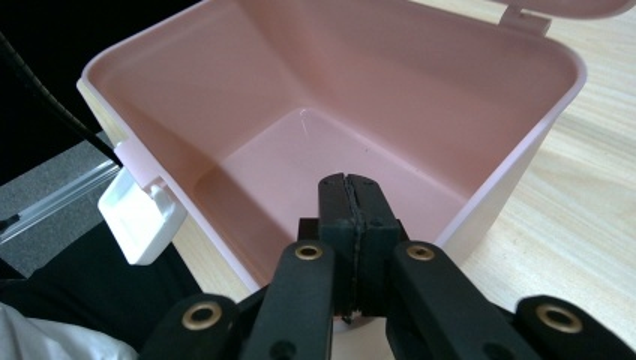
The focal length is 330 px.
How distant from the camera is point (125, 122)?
0.498ft

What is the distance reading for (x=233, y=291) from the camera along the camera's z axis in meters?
0.23

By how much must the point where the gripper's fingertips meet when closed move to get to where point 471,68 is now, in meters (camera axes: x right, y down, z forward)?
(0.070, -0.064, 0.054)

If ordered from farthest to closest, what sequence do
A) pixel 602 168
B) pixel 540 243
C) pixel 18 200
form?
pixel 18 200, pixel 602 168, pixel 540 243

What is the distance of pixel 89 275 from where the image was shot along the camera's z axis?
0.33 meters

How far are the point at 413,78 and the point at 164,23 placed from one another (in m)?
0.16

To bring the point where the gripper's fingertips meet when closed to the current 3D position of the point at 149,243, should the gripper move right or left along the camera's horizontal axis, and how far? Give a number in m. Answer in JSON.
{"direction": "left", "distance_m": 0.080}

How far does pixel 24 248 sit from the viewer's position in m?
1.08

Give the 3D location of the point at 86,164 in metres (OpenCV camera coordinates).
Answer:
(-0.907, -0.060, 1.269)

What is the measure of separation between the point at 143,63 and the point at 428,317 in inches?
8.98

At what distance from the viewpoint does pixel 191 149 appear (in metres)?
0.27

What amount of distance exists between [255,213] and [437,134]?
149mm

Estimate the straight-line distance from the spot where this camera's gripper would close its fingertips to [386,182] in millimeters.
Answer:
154

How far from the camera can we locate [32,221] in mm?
1131

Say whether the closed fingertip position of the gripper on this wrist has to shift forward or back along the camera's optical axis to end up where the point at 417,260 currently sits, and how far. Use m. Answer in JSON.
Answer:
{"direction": "back", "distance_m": 0.044}

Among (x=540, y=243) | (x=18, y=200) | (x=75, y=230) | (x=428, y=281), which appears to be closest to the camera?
(x=428, y=281)

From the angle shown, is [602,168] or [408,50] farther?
[602,168]

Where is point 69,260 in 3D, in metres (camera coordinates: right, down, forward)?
(-0.267, 0.087, 0.349)

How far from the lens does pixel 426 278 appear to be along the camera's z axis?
0.205ft

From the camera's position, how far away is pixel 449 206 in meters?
0.24

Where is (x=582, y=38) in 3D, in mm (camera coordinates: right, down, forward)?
(275, -147, 336)

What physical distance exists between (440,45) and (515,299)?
6.21 inches

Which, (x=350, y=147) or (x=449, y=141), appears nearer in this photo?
(x=449, y=141)

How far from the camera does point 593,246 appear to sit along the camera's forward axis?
0.21 m

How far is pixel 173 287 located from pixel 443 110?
0.953ft

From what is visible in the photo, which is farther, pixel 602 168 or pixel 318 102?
pixel 318 102

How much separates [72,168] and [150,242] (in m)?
1.44
